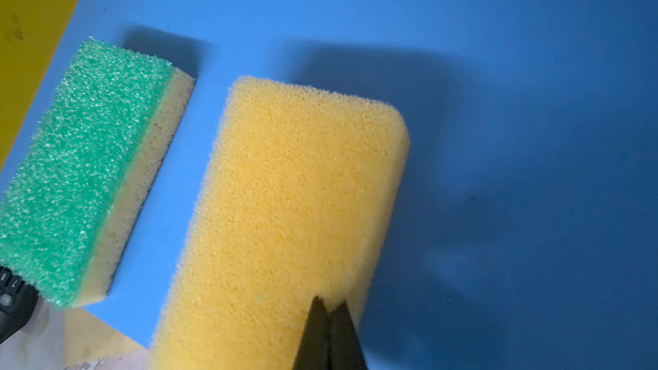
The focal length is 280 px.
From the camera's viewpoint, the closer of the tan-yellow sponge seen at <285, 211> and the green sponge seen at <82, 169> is the tan-yellow sponge.
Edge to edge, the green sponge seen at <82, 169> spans 7.1 centimetres.
